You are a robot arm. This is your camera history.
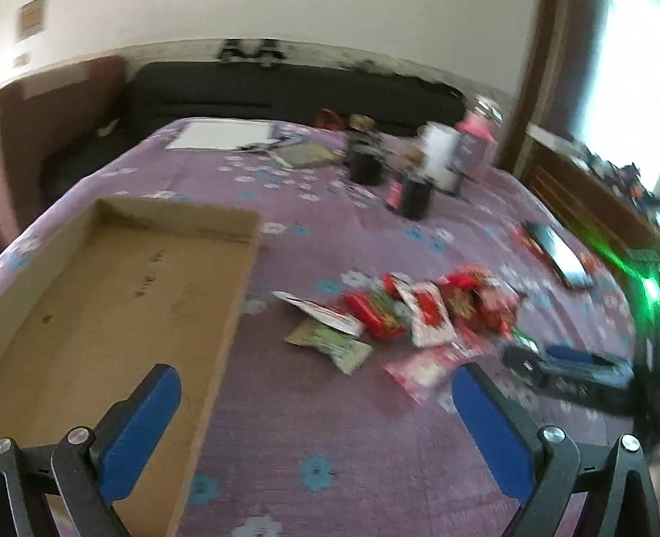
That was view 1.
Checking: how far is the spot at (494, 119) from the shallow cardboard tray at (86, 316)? 729mm
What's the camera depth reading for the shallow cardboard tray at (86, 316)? 210mm
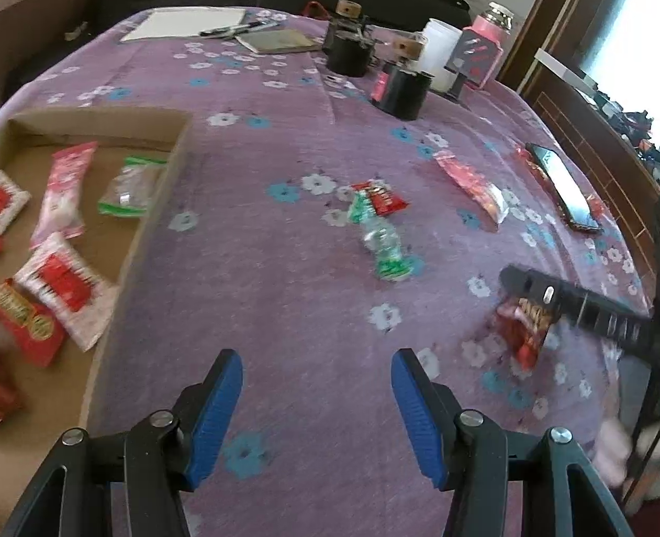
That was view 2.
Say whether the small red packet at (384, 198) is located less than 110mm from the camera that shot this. No
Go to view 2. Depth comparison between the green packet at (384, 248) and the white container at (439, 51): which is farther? The white container
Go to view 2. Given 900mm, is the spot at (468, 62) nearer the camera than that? Yes
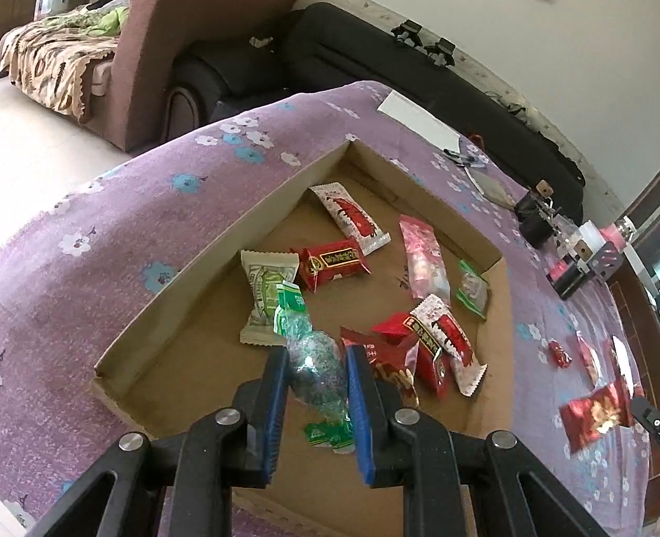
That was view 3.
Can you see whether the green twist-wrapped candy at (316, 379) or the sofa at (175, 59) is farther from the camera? The sofa
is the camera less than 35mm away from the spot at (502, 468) No
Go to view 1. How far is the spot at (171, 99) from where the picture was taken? 1307mm
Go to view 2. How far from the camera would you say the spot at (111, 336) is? 116mm
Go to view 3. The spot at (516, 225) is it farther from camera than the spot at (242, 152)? Yes
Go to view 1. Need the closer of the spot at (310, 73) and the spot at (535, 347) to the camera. The spot at (535, 347)
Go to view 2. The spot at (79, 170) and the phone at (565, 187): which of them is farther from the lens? The phone at (565, 187)
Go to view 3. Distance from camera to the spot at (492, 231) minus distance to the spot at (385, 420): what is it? 344mm
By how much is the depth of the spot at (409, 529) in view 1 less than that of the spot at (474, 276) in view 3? 143mm
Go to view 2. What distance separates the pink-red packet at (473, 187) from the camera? 278mm
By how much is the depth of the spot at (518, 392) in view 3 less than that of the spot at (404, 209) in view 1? 176mm
